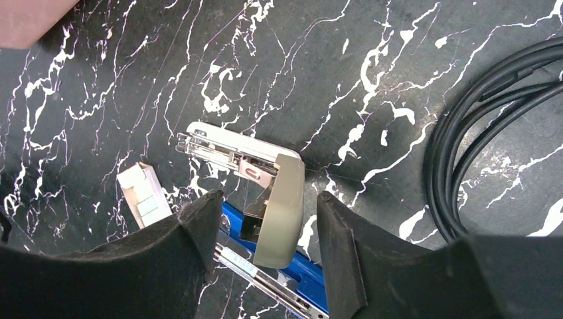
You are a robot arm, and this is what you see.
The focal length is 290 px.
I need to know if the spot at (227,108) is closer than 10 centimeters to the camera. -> no
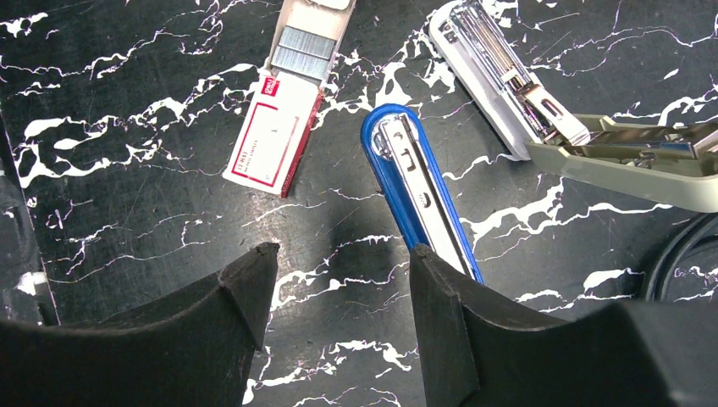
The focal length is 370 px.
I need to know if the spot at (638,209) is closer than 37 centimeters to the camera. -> yes
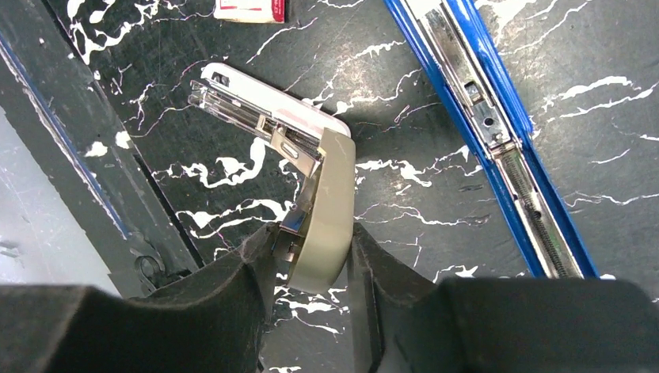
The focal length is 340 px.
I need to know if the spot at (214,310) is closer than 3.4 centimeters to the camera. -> no
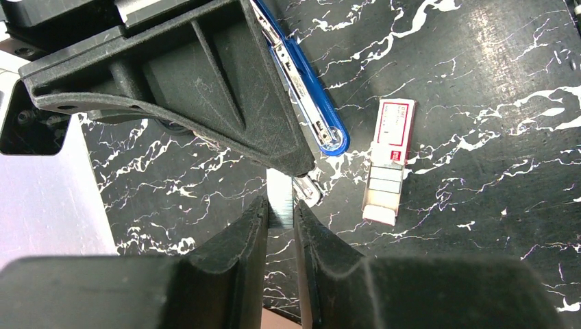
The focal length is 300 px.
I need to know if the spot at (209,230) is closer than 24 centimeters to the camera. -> no
